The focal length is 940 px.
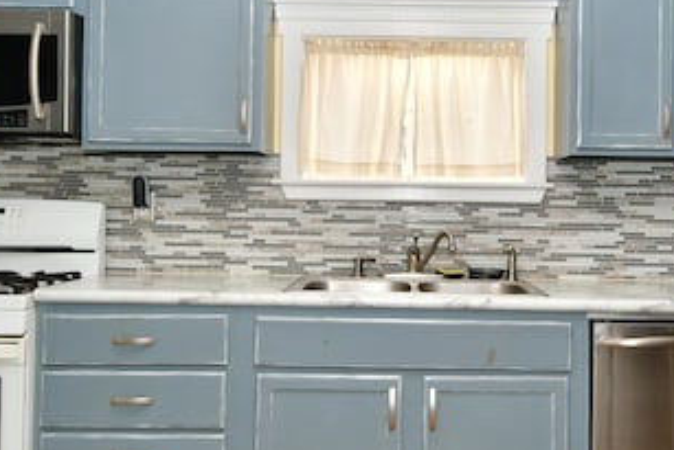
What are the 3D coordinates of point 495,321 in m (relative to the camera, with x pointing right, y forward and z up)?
(0.47, 2.75, -0.29)

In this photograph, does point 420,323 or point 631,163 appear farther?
point 631,163

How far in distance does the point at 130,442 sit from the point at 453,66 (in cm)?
168

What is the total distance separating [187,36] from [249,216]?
0.70 m

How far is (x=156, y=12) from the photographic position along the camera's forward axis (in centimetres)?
318

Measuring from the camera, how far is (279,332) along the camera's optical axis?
2.82 meters

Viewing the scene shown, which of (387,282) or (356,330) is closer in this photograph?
(356,330)

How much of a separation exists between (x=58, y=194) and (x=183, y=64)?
0.75 m

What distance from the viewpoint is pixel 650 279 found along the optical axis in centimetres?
336

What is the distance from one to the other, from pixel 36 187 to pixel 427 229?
1.43 meters

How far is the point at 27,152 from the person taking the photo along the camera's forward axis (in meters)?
3.56

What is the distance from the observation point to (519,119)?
3.37 metres

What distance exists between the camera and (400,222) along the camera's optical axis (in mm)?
3450

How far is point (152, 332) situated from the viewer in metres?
2.86

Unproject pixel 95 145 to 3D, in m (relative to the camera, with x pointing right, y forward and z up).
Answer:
(-0.79, 3.20, 0.26)

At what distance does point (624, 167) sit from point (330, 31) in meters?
1.19

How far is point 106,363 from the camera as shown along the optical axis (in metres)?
2.87

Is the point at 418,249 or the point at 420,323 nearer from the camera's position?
the point at 420,323

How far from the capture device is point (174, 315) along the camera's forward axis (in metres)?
2.85

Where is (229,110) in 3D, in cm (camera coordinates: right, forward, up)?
(-35, 317, 38)

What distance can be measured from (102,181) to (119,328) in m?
0.85
